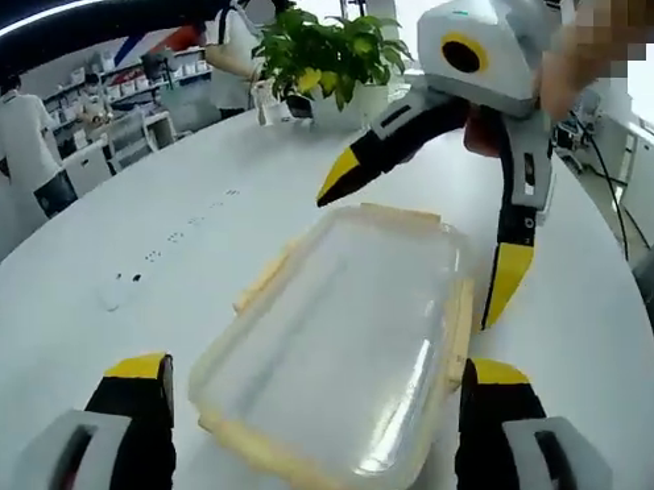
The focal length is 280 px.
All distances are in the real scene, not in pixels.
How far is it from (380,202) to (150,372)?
1.067ft

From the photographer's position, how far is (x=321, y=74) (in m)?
0.496

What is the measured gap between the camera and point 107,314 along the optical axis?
0.232 m

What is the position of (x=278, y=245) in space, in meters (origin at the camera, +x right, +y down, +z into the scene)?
(-0.053, 0.001, 0.304)

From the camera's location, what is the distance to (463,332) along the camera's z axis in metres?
0.116

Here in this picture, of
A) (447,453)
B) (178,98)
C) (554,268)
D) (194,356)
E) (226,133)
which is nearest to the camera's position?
(447,453)

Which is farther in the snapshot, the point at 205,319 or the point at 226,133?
the point at 226,133

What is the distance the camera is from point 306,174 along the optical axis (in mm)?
449

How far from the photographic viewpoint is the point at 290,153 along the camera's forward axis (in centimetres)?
54.6

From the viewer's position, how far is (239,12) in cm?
104.2

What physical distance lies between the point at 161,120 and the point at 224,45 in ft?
5.928

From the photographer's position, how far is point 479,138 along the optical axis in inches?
7.21

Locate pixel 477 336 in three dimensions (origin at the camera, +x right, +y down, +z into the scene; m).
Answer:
(0.117, 0.072, 0.186)

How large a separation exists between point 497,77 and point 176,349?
297 millimetres

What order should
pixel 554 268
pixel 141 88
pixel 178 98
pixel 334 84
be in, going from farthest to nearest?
pixel 141 88 > pixel 178 98 > pixel 334 84 > pixel 554 268

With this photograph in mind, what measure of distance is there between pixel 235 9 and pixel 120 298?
154.4 centimetres

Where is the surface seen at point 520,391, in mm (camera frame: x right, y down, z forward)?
(64, 50, 67)

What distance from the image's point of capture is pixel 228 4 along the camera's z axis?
3.307 ft

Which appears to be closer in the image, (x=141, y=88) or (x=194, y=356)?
(x=194, y=356)

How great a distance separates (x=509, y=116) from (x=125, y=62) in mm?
6253

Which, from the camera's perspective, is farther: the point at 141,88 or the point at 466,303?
the point at 141,88

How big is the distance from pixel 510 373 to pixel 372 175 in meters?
0.158

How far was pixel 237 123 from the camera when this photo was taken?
0.931 meters
